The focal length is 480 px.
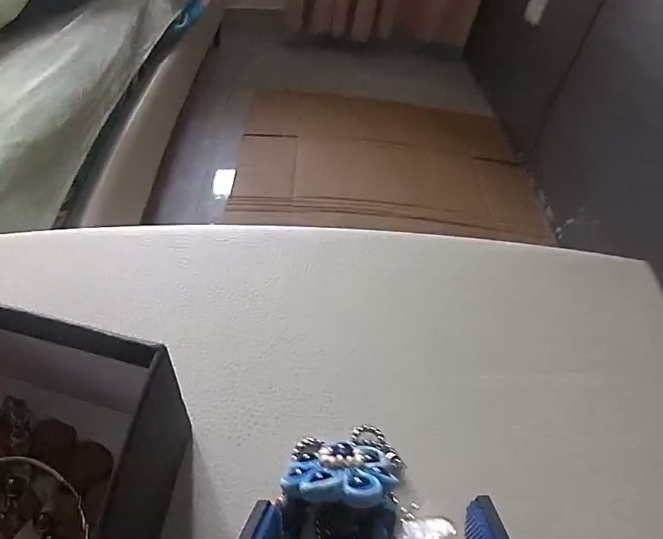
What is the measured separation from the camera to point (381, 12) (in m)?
1.39

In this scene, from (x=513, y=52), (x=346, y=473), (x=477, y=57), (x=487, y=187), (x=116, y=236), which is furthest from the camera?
(x=477, y=57)

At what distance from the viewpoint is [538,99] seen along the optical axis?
1072 millimetres

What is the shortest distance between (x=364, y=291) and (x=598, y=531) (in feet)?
0.49

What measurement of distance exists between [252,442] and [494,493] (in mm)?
97

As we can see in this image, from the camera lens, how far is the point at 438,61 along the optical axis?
5.047ft

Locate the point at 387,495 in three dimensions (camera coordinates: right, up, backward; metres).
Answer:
(0.018, -0.072, -0.141)

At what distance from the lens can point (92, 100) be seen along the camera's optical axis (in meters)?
0.46

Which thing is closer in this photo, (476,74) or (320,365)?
(320,365)

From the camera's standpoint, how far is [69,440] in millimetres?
147

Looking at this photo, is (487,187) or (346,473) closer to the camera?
(346,473)

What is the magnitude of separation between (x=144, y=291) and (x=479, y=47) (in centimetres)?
154.7

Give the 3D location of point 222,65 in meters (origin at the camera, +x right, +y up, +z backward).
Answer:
(-0.331, 0.630, -1.336)

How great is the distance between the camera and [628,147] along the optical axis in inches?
29.10

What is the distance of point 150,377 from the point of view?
0.12 m

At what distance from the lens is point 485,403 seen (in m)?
0.19

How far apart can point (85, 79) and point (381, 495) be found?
487 mm

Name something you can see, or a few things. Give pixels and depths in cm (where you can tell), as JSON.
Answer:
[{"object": "white table", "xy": [376, 334], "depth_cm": 20.8}, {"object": "blue flower-shaped ornament", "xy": [341, 474], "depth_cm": 13.8}, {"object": "thin bangle", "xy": [19, 537]}, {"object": "open black box", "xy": [158, 443], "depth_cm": 13.1}]
